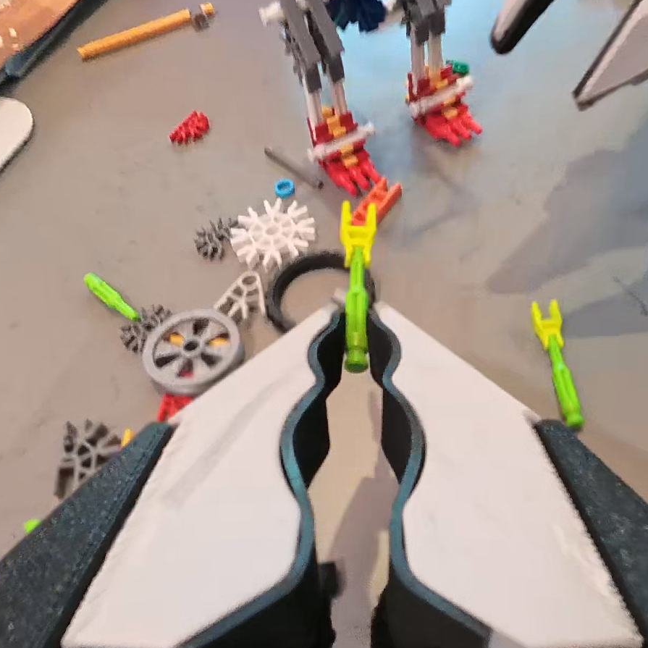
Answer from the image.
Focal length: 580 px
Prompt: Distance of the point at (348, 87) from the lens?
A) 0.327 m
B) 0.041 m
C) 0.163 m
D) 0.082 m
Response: A

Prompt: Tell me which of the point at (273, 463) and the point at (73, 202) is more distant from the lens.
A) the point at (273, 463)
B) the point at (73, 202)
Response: B

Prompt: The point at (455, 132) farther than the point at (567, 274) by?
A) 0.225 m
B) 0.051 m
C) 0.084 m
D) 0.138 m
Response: B

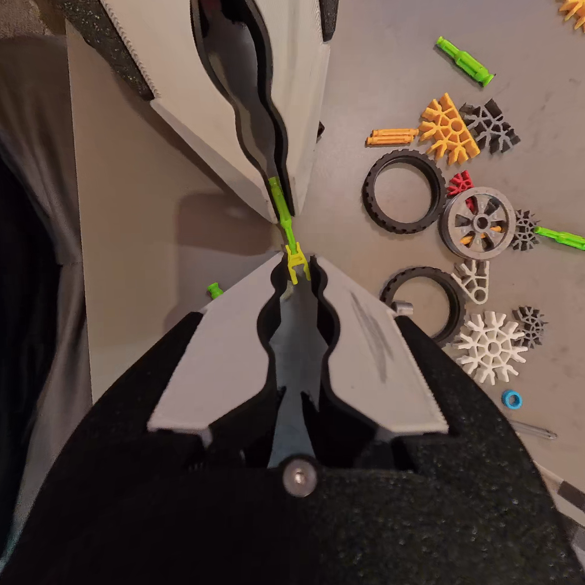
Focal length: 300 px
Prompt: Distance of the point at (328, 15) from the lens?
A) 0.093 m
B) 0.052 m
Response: A

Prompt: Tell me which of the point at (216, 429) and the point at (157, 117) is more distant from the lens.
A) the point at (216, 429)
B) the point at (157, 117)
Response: B

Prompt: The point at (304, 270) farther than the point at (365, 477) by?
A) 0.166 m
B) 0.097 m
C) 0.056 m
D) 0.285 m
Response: B

